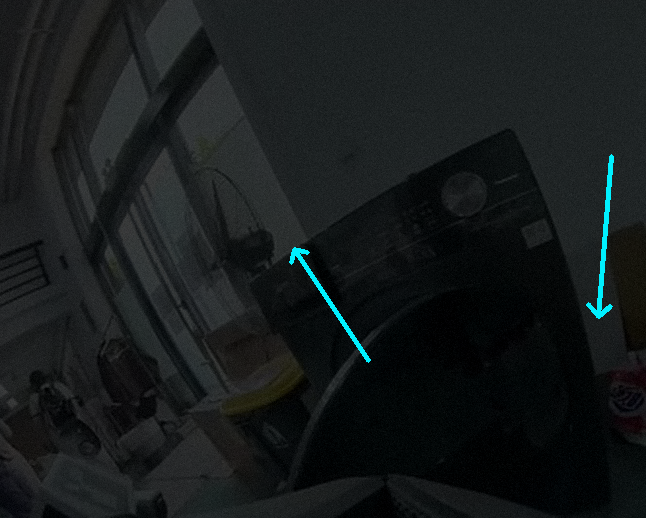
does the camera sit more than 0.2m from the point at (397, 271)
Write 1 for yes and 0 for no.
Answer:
1
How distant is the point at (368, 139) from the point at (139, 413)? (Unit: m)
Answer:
3.93m
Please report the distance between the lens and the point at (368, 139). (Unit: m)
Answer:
1.28m
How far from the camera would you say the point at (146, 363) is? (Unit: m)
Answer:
3.46m
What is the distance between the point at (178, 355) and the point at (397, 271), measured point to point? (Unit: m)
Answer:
3.38m
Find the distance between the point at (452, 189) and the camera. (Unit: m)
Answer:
0.41m
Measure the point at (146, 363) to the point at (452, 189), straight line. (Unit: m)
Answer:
4.14m
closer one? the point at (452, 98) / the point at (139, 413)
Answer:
the point at (452, 98)
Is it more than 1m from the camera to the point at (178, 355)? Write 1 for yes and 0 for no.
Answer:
1
